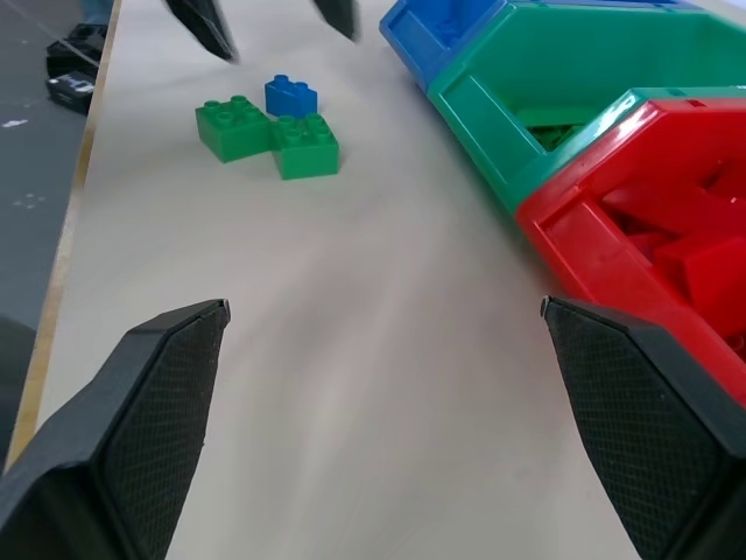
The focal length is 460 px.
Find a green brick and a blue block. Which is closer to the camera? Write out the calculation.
Green brick: pixel (234, 128), depth ≈ 24.7 cm
Blue block: pixel (288, 98), depth ≈ 28.3 cm
Compare the depths: 24.7 < 28.3
Closer: green brick
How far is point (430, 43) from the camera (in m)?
0.29
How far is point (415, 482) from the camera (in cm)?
14.1
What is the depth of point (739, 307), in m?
0.15
